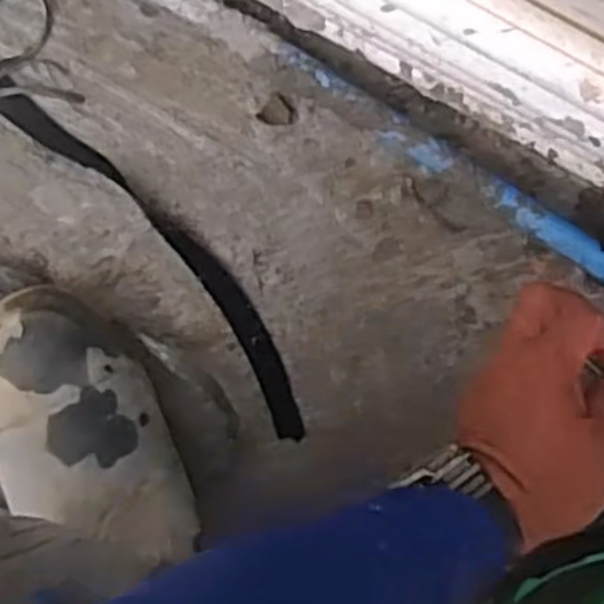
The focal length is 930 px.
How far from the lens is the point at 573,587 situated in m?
0.652

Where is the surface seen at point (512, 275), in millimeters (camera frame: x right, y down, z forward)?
(142, -19, 630)

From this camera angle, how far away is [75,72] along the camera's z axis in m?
0.623

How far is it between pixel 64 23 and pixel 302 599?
1.372 ft

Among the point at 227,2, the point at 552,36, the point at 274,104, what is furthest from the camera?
the point at 274,104

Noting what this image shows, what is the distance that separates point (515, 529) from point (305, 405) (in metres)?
0.211

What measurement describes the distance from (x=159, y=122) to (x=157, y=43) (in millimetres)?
53

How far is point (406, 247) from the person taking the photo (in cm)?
62.9

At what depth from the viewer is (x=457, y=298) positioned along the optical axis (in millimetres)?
635

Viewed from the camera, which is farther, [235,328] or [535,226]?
[235,328]

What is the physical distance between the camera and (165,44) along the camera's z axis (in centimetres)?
61.5

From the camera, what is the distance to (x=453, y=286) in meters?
0.633

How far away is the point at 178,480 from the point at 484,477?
0.722ft

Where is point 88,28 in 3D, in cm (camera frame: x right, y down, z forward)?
(-14.5, -18.7, 61.7)

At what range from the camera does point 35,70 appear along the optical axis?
62.1 cm

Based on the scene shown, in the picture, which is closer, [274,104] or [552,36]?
[552,36]

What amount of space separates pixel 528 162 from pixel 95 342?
30.7cm

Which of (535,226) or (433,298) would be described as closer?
(535,226)

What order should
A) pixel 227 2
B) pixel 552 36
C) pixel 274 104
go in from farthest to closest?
1. pixel 274 104
2. pixel 227 2
3. pixel 552 36

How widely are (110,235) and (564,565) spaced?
15.15 inches

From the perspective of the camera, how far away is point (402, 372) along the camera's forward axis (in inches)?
25.46

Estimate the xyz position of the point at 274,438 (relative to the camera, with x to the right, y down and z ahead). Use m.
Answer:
(-0.019, 0.095, 0.661)

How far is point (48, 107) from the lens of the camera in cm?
62.6
